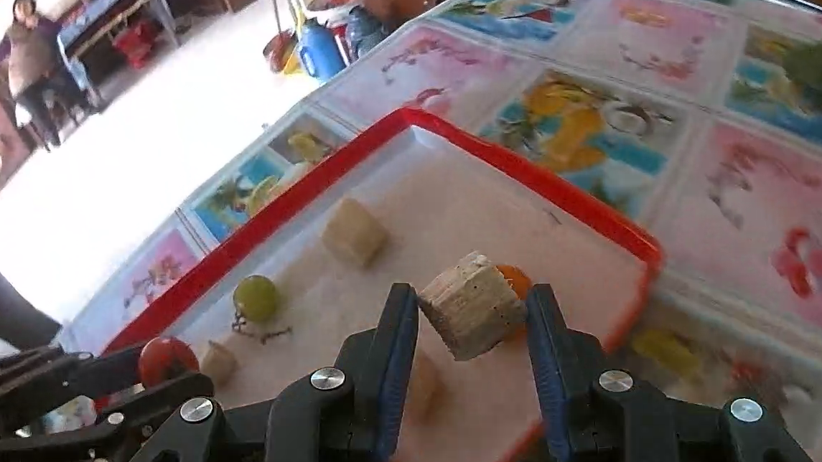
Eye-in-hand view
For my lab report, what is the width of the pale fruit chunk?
2.3 centimeters
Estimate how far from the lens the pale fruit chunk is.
11.0 centimeters
